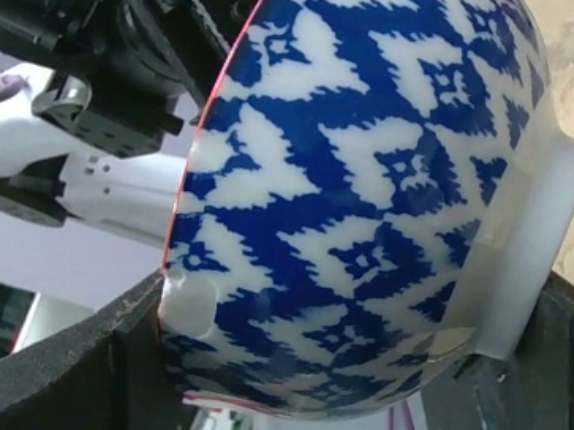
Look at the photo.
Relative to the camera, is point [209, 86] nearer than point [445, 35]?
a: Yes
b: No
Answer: b
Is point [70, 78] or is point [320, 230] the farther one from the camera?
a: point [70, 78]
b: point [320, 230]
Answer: a
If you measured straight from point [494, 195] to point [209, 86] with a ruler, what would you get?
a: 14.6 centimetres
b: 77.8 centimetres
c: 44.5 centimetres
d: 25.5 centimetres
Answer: a
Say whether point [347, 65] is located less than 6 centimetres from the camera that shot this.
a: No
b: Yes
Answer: a
